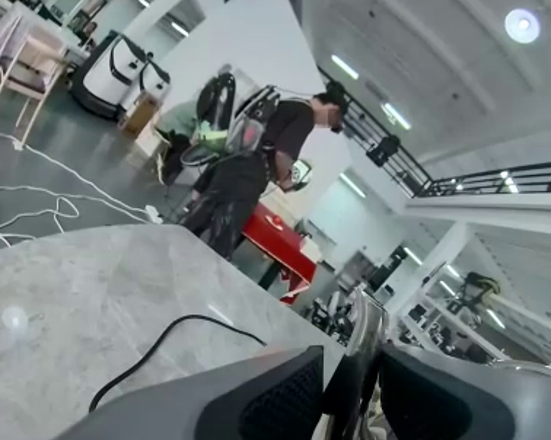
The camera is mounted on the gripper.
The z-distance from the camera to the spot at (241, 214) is 1.28 meters.
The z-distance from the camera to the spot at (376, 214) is 5.53 meters.
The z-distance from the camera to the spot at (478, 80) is 3.38 meters.
